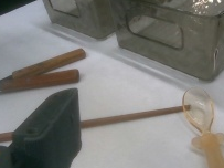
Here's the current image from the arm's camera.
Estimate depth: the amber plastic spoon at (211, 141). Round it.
19 cm
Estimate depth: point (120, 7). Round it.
29 cm
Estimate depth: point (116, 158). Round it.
21 cm
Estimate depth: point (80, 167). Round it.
21 cm
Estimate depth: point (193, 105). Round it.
23 cm
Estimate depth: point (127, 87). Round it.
27 cm
